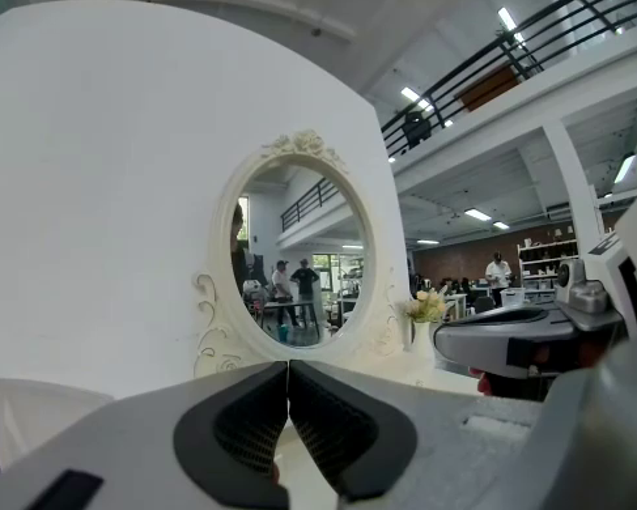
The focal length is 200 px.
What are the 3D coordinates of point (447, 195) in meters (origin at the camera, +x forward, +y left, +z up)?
(3.696, -2.668, 1.208)

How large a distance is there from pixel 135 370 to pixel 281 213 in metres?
0.56

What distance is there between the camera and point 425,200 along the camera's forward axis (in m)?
3.83

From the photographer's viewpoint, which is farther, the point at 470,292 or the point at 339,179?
the point at 470,292

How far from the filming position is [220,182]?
44.0 centimetres

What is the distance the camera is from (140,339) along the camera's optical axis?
1.085 feet

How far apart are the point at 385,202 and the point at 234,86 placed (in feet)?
2.30

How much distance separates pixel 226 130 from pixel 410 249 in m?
5.48

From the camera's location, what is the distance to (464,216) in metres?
4.45

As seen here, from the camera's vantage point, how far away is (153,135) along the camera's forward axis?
372 mm

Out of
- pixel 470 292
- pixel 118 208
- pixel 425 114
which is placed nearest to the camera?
pixel 118 208

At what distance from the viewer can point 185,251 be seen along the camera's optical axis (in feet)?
1.27

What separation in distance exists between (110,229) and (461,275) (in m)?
6.99

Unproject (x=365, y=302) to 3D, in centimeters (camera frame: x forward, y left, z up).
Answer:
(62.8, -15.3, -15.3)

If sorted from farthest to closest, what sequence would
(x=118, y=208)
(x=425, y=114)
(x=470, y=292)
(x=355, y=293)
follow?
(x=470, y=292), (x=425, y=114), (x=355, y=293), (x=118, y=208)

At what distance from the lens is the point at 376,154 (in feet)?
2.71

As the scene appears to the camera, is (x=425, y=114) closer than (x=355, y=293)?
No

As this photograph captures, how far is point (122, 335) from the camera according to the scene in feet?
1.01

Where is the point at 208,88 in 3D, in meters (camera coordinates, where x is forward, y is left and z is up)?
(0.461, 0.331, 0.542)

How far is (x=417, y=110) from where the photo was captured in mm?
2936

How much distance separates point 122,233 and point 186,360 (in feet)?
1.12

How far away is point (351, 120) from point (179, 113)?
0.68 metres

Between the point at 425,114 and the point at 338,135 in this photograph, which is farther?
the point at 425,114
